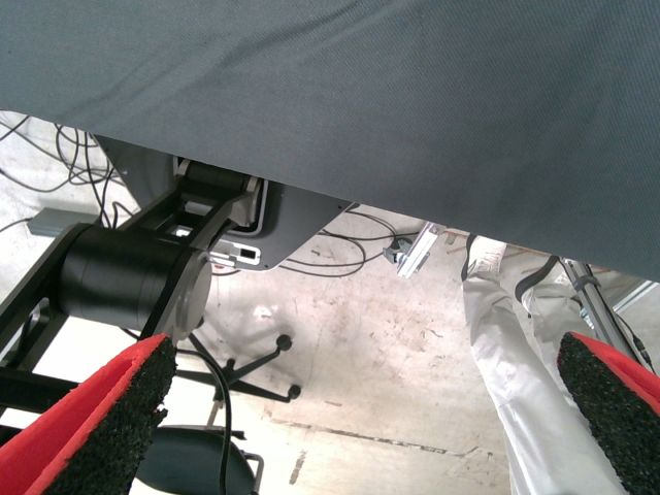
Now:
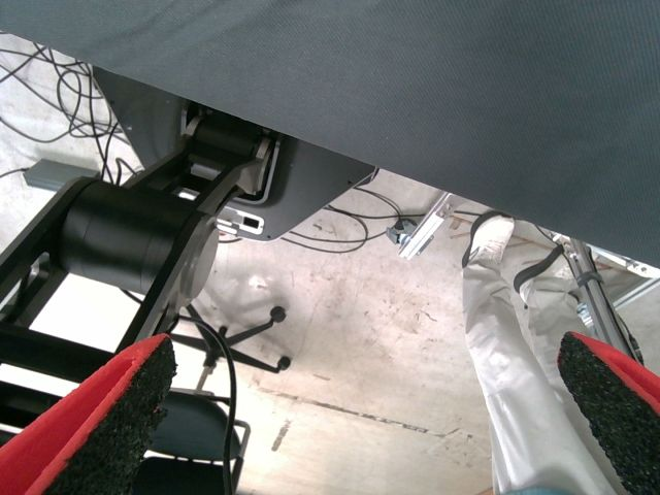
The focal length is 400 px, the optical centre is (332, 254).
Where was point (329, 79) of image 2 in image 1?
[274, 124]
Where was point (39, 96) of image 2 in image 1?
[39, 148]
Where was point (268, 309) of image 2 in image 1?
[274, 338]
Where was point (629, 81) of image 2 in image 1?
[534, 105]
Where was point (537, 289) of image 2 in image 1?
[538, 296]
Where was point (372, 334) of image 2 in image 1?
[380, 355]
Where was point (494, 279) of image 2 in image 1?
[494, 290]
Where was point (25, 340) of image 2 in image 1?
[27, 384]
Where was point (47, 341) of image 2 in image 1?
[50, 383]
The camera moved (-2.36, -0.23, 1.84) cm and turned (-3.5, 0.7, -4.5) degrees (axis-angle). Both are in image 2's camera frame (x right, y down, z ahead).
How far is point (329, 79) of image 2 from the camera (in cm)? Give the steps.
Match in image 1: (274, 124)
Lens distortion: small
Corrected for the turn = (274, 124) rotated by (3.5, -0.7, 4.5) degrees = (279, 92)
Parallax in x = 279 - 329 = -50 px
Pixels from centre = 279 - 332 = -53 px
Depth = (focal length * move right - pixels from centre * move ahead) / parallax = (400 * (-2.36) - (-53) * 1.84) / (-50) = (-944 - (-97.52)) / (-50) = -846.48 / (-50) = 16.9 cm
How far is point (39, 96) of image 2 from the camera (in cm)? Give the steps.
Match in image 1: (39, 148)
Lens distortion: small
Corrected for the turn = (39, 148) rotated by (3.5, -0.7, 4.5) degrees = (36, 97)
Parallax in x = 36 - 39 = -3 px, too small to triangulate
Estimated depth: about 123.4 cm
